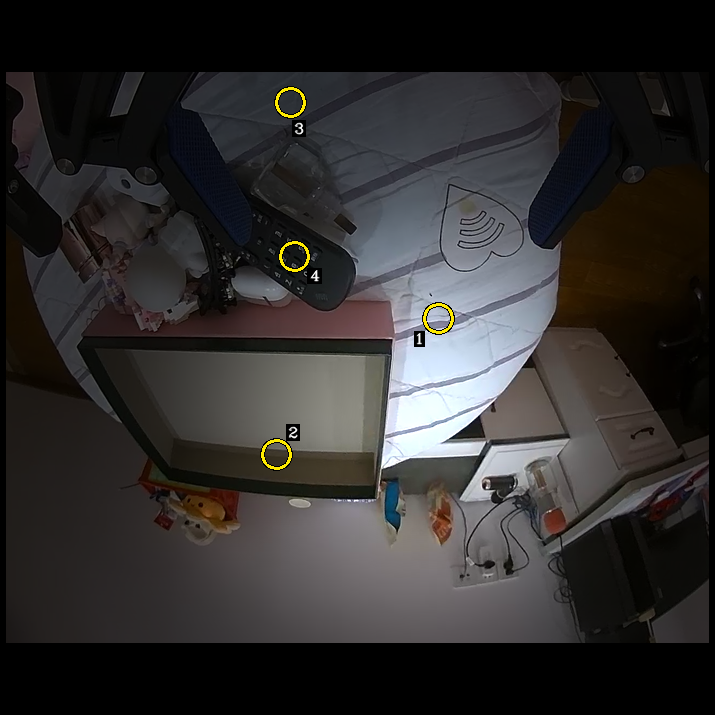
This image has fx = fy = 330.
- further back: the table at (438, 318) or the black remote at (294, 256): table
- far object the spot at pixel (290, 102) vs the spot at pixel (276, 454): spot at pixel (276, 454)
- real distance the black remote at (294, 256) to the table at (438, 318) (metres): 0.132
